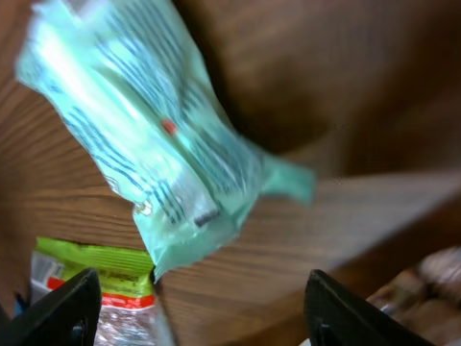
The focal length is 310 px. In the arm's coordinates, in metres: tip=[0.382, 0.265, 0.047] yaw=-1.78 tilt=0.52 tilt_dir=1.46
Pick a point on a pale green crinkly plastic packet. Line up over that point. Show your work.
Pale green crinkly plastic packet: pixel (110, 61)
Spot straight below the gripper: (237, 235)
Offset right in the picture ~ -0.042 m
Offset up in the picture ~ 0.060 m
Picture right, in the arm's axes = (cos(yaw), sin(yaw)) = (cos(-1.78), sin(-1.78)) = (-0.208, -0.978)
Picture up, in the arm's axes = (-sin(yaw), cos(yaw)) = (0.978, -0.208)
Move = offset right * picture right + offset up * picture up = -0.042 * (-0.208, -0.978) + 0.060 * (0.978, -0.208) = (0.067, 0.029) m
Target = tip + move = (0.382, 0.265) + (0.067, 0.029) = (0.449, 0.294) m
Distance to move = sqrt(0.067**2 + 0.029**2) = 0.073 m
Lined up before the move (within 0.02 m)? 0.073 >= 0.02, so no
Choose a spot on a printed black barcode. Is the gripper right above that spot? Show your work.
Printed black barcode: pixel (46, 267)
Spot straight below the gripper: (237, 235)
Offset right in the picture ~ -0.162 m
Offset up in the picture ~ -0.106 m
Picture right, in the arm's axes = (cos(yaw), sin(yaw)) = (cos(-1.78), sin(-1.78)) = (-0.208, -0.978)
Picture up, in the arm's axes = (-sin(yaw), cos(yaw)) = (0.978, -0.208)
Move = offset right * picture right + offset up * picture up = -0.162 * (-0.208, -0.978) + (-0.106) * (0.978, -0.208) = (-0.070, 0.180) m
Target = tip + move = (0.382, 0.265) + (-0.070, 0.180) = (0.312, 0.445) m
Distance to move = sqrt((-0.070)**2 + 0.180**2) = 0.193 m
Lined up (within 0.02 m)? 0.193 >= 0.02, so no
